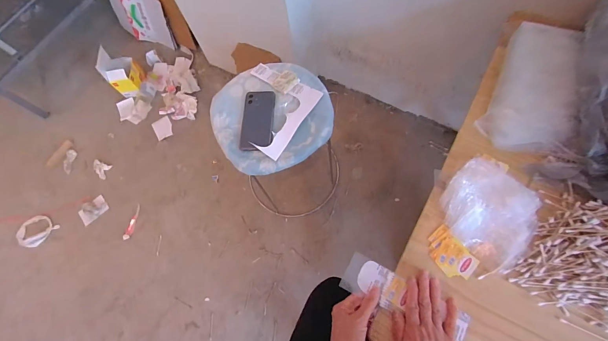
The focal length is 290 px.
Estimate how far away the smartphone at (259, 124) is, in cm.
72.6
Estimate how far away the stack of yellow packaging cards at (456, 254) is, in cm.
49.5
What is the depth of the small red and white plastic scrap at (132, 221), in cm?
112.1
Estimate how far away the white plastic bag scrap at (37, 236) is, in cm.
114.3
